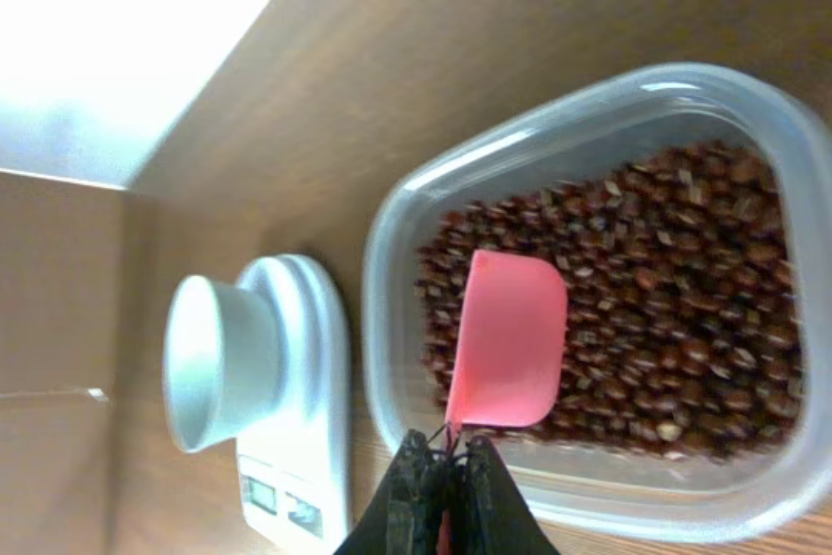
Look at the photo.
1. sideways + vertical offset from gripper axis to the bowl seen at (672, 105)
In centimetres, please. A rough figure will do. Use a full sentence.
To line the gripper up with the bowl seen at (672, 105) in its own frame, it should move 5 cm to the right and 6 cm up.
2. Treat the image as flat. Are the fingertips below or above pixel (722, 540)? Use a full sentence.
In the image, the fingertips are above pixel (722, 540).
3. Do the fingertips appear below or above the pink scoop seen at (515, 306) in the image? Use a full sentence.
In the image, the fingertips are below the pink scoop seen at (515, 306).
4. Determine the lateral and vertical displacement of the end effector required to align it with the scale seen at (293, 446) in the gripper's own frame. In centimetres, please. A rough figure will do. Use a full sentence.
The sideways and vertical offset from the gripper's axis to the scale seen at (293, 446) is 12 cm to the left and 19 cm down.
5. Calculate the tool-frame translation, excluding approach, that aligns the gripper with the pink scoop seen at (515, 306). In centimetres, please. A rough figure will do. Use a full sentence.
To center the pink scoop seen at (515, 306) on the tool axis, the gripper moves 1 cm to the right and 2 cm up.
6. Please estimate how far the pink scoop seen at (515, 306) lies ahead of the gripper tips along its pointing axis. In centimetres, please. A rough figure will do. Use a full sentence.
Ignoring sideways offset, the pink scoop seen at (515, 306) is ahead of the fingertips along the gripper's pointing direction by 2 cm.
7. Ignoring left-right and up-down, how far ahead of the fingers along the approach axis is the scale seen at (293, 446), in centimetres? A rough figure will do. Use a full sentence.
The approach-axis offset between the TCP and the scale seen at (293, 446) is 20 cm.
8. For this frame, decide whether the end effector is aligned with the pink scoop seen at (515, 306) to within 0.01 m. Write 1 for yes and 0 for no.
0
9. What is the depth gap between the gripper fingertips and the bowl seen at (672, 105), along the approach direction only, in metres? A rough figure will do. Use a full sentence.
The forward offset of the bowl seen at (672, 105) from the gripper's fingertips along the gripper's pointing direction is 0.06 m.
